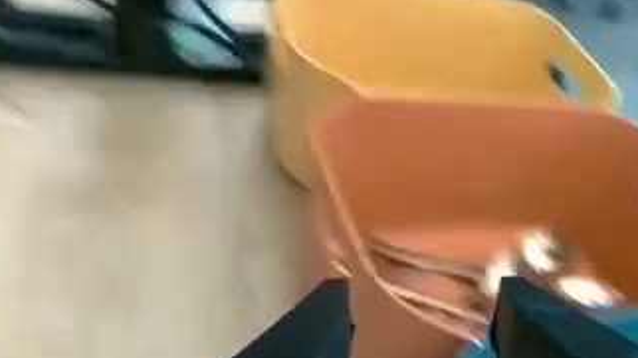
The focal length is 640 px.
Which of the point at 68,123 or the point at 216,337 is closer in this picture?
the point at 216,337

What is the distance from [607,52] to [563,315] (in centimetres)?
333.8

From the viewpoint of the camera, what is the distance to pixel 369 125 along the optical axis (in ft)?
1.372

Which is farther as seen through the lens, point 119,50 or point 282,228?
point 119,50

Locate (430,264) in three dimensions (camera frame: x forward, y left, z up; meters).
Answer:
(0.461, -0.082, -0.062)

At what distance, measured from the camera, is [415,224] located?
49.2 cm

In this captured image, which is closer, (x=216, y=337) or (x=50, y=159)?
(x=216, y=337)

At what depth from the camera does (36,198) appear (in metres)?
0.433

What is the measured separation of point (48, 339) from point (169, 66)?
0.282 metres

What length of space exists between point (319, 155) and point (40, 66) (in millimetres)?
308

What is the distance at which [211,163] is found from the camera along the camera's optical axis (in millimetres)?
502

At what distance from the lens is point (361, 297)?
0.313 m

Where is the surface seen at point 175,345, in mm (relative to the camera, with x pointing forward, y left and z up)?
(374, 82, -96)

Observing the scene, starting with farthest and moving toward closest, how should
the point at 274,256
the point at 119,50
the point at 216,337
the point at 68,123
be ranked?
the point at 119,50 > the point at 68,123 > the point at 274,256 > the point at 216,337

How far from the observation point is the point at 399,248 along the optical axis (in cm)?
47.0

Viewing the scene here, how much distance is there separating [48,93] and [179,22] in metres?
0.134

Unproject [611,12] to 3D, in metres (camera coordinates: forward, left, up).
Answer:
(3.473, -1.625, 0.925)

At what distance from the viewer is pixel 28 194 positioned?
17.11 inches

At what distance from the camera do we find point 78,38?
1.820ft

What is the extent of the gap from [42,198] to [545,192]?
37.2 centimetres

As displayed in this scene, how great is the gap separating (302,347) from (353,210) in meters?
0.385

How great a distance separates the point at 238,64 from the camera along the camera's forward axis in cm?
58.6

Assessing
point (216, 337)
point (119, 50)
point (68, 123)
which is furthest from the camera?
point (119, 50)
